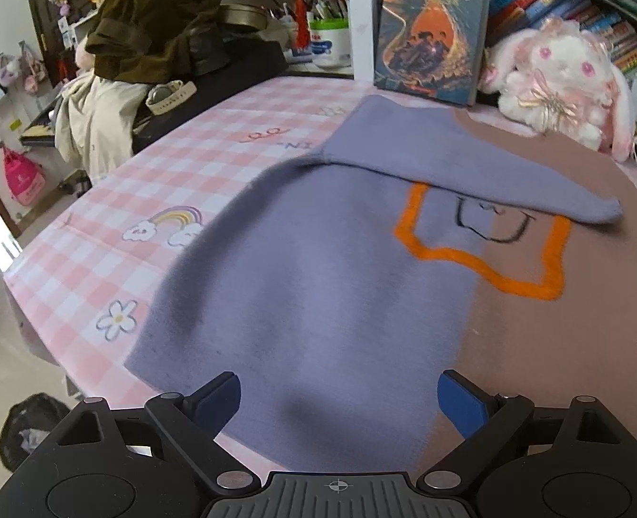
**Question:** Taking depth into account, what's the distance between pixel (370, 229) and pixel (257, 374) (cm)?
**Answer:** Close to 13.3 centimeters.

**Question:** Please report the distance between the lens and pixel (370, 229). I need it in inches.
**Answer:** Around 10.1 inches.

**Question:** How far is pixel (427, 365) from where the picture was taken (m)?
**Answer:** About 0.171 meters.

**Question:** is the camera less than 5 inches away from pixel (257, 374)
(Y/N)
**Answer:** N

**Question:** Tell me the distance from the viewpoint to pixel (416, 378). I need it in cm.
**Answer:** Around 16.7 centimeters.

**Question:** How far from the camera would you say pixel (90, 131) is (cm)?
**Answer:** Around 52.1 centimeters.

